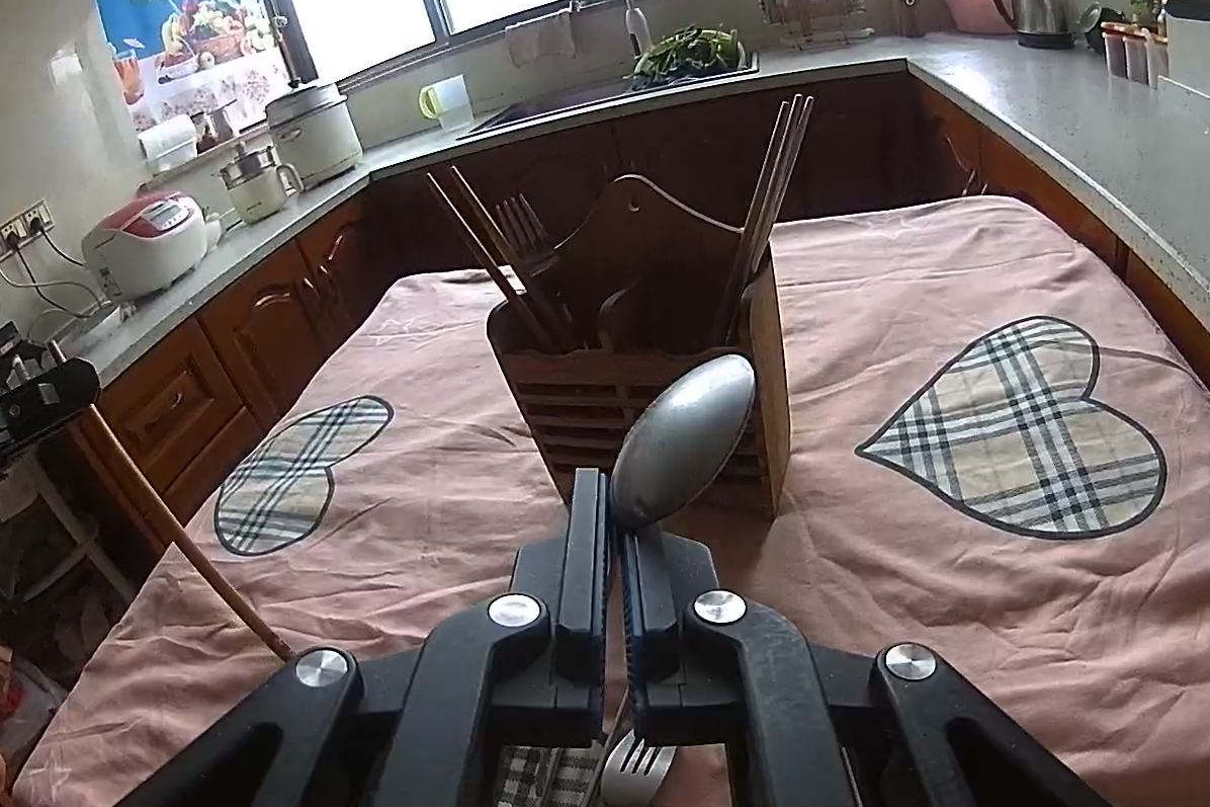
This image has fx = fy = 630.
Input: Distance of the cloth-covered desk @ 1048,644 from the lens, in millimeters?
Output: 201 mm
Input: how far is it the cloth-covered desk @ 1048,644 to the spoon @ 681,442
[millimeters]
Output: 244 mm
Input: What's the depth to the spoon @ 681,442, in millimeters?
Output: 106 mm
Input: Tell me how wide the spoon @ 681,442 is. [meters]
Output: 0.018 m
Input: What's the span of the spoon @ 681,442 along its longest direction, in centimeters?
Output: 4.0 cm
